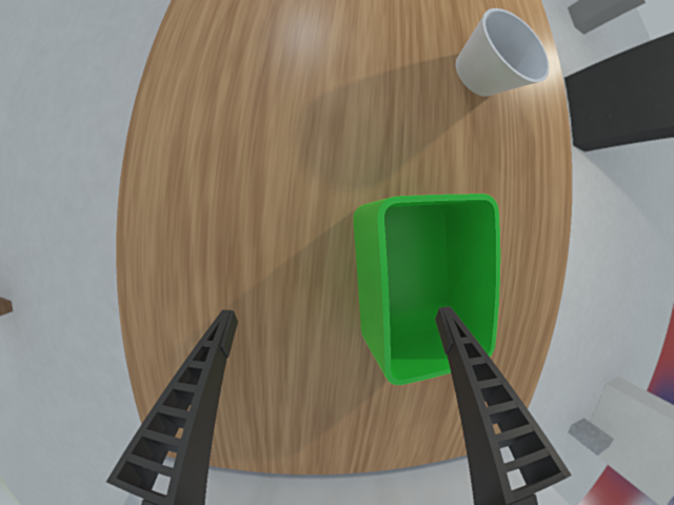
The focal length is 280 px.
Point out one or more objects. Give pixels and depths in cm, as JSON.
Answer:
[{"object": "bin", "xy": [425, 277], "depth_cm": 25.6}, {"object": "cup", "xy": [512, 45], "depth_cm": 20.1}]

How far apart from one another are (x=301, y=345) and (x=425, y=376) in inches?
4.64

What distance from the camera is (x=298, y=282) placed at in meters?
0.244

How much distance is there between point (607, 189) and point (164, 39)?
7.541 feet

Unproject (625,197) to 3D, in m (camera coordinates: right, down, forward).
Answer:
(2.184, -0.419, 1.310)

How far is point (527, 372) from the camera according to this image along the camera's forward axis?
11.67 inches

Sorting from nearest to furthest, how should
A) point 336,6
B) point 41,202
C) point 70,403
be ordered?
point 336,6, point 41,202, point 70,403

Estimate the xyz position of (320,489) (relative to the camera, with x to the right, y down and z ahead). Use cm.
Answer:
(-2.0, 29.6, 26.4)

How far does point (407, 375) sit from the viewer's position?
18.7 cm

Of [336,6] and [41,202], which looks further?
[41,202]

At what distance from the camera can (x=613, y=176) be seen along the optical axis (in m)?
1.269

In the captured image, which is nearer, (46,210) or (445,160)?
(445,160)

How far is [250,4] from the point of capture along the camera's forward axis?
0.675 feet

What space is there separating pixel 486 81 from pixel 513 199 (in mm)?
129

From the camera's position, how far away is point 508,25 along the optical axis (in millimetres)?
182

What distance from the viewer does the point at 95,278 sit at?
94.0cm

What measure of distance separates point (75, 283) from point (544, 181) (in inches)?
64.70

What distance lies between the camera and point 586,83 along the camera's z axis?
0.975 meters
